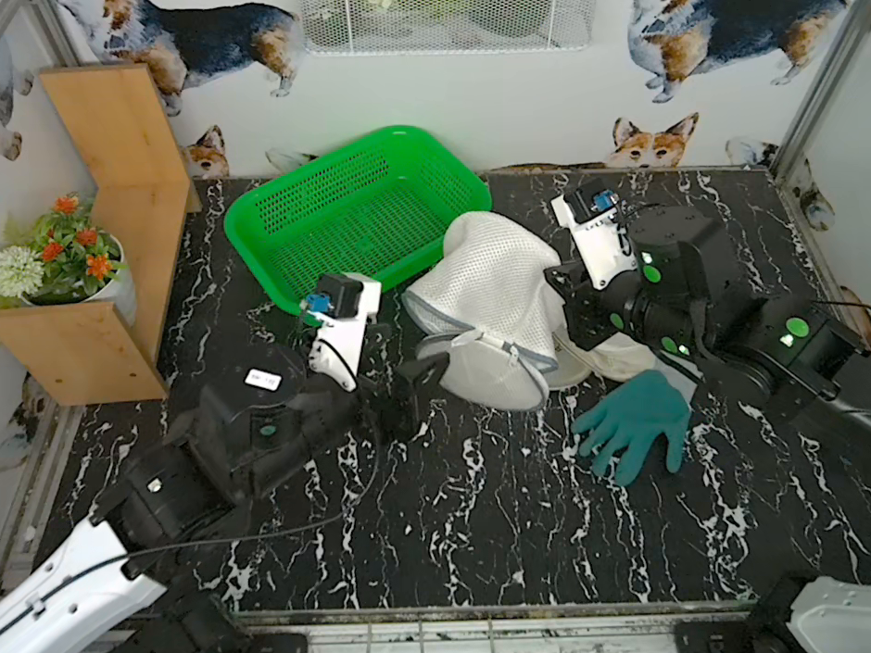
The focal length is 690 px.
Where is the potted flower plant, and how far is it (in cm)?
(63, 257), 84.2 cm
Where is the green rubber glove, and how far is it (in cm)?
(647, 405), 94.5 cm
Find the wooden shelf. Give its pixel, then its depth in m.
(105, 348), 0.857 m
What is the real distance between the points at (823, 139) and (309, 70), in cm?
87.7
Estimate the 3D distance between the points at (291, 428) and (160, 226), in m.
0.694
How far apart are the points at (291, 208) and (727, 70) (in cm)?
74.3
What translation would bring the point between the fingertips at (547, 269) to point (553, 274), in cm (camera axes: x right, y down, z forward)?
0.2, 0.4, -2.5
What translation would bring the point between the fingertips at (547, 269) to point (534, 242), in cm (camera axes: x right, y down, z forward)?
-1.6, -2.8, -1.6
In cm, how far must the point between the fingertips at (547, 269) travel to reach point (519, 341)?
8.4
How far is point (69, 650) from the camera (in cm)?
45.1
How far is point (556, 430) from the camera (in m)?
0.932
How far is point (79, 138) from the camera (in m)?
1.062
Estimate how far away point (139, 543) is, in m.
0.462
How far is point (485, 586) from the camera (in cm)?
81.3
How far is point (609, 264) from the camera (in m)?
0.621
